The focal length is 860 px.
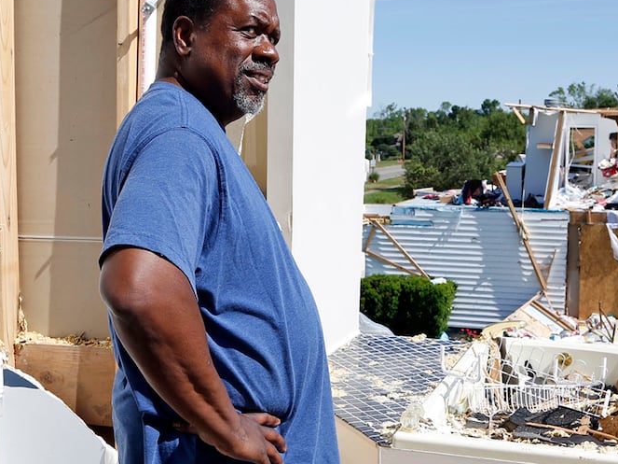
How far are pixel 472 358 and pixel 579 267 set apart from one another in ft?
24.2

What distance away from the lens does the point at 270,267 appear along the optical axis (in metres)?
1.86

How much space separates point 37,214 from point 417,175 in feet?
124

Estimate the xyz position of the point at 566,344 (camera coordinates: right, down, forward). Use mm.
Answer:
(1885, 833, 6590)

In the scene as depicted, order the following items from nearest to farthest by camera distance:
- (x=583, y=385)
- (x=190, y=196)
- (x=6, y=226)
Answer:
(x=190, y=196) < (x=6, y=226) < (x=583, y=385)

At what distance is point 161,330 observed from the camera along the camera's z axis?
1594 millimetres

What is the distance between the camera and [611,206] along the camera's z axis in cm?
1386

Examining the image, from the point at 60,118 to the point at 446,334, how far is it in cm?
841

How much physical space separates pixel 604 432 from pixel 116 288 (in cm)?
430

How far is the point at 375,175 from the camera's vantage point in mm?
57365

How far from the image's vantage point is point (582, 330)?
10.2m

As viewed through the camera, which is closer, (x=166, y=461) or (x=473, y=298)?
(x=166, y=461)

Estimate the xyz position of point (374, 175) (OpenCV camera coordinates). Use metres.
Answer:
(4.17, -3.65, 57.45)

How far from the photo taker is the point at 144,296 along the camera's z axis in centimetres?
157

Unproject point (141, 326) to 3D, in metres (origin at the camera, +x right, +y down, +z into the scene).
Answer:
(-0.31, 0.18, 1.58)

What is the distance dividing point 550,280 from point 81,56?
1019 cm

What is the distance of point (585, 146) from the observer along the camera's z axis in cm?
1765

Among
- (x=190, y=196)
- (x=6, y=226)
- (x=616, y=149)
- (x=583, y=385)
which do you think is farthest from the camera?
(x=616, y=149)

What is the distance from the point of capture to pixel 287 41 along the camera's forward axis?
5758 mm

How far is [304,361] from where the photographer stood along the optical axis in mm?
1939

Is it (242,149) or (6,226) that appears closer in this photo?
(6,226)

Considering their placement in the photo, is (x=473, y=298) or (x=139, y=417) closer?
(x=139, y=417)

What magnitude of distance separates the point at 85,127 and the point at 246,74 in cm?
282
